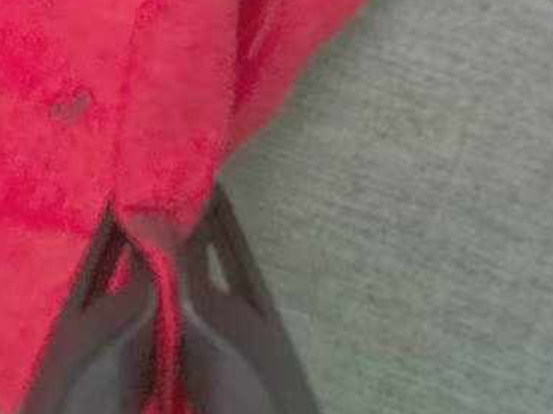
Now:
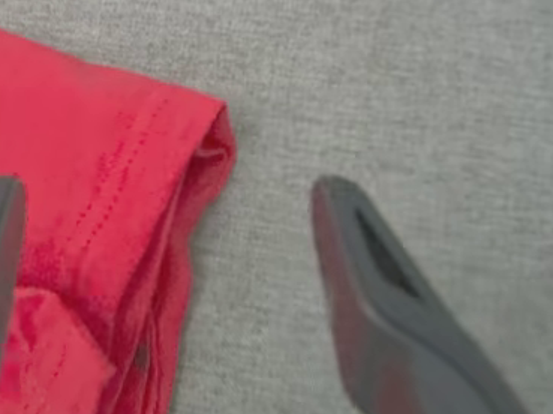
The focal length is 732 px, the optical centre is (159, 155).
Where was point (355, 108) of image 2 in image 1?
out of view
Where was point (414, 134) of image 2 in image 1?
out of view
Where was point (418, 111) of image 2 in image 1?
out of view
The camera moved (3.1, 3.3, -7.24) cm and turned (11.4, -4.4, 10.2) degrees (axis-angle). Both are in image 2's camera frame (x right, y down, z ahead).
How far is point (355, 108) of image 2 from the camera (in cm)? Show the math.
In image 1: out of view, so can't triangulate
Depth by eye ≈ 18.3 cm
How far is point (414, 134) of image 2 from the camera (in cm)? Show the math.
In image 1: out of view, so can't triangulate
Depth by eye ≈ 17.8 cm
